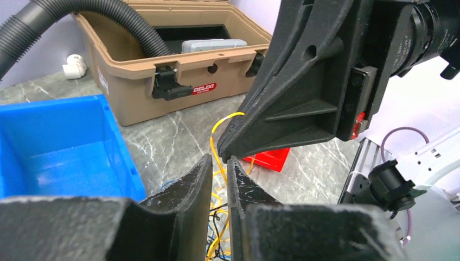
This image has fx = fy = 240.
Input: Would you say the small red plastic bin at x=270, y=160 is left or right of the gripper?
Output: Right, judging by the image.
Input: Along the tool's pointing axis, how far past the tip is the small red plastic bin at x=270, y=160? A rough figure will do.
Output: 20cm in the pointing direction.
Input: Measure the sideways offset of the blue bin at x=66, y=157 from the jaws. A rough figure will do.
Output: 29cm to the left or so.
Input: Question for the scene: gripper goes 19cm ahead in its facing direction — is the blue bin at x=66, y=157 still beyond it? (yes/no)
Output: no
